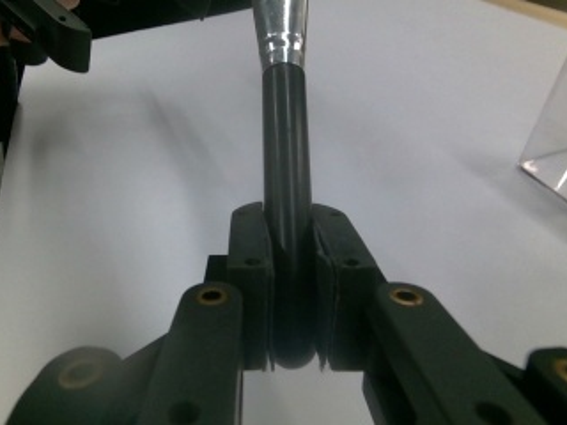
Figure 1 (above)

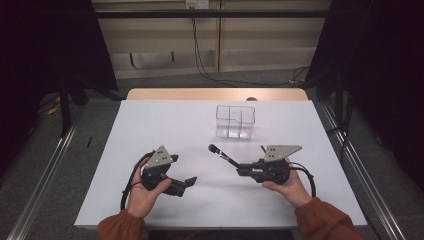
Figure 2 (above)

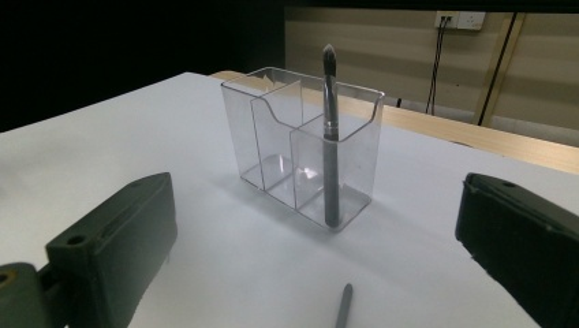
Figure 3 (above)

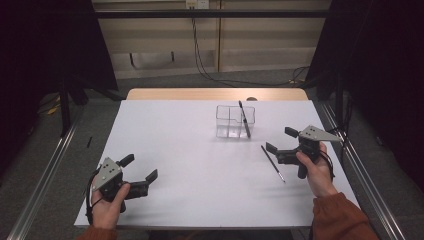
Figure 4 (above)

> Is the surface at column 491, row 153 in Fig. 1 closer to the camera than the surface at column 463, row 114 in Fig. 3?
yes
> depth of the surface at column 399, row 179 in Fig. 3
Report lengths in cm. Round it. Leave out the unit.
29
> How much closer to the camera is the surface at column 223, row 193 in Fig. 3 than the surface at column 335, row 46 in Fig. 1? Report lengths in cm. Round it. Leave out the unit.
9
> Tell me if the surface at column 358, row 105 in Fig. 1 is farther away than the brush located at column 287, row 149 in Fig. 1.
yes
